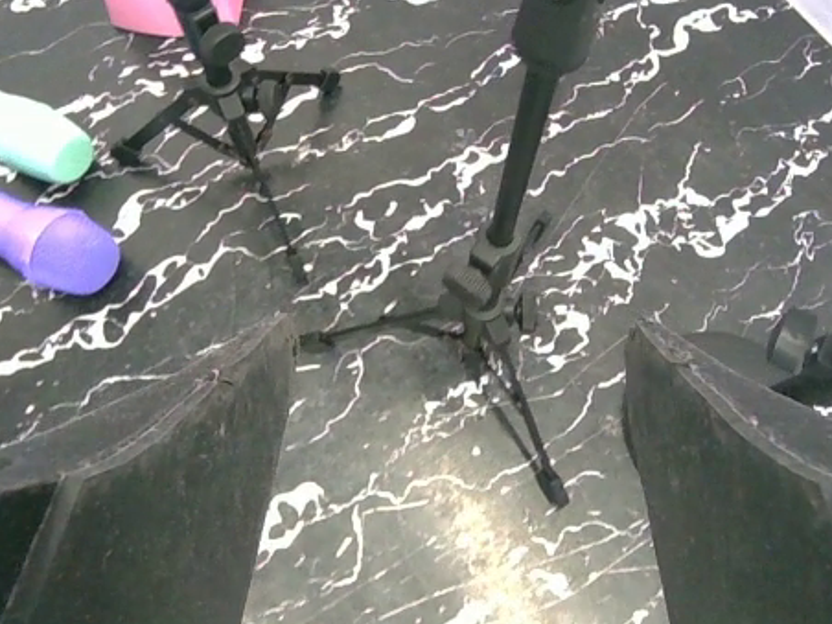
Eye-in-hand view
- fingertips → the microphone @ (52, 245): 349 mm
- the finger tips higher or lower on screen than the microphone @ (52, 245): lower
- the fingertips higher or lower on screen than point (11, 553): higher
